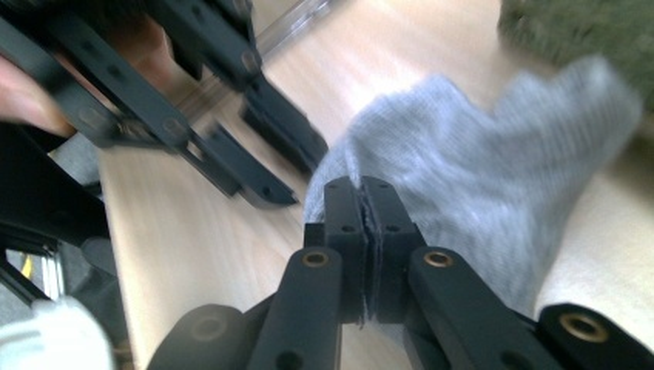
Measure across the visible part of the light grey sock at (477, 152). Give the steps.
Actual size ≈ 6.8 cm
Opposite edges: (380, 98), (572, 205)
Size in the image = √((572 - 380)² + (205 - 98)²) = 220 px
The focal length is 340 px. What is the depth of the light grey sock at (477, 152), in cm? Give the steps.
Distance = focal length · actual size / size in the image = 340 · 6.8 / 220 = 10.5 cm
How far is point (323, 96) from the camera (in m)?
0.161
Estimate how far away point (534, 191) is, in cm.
9.1
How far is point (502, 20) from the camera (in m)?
0.128
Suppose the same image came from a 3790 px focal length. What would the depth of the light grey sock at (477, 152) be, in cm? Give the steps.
Distance = focal length · actual size / size in the image = 3790 · 6.8 / 220 = 117.1 cm
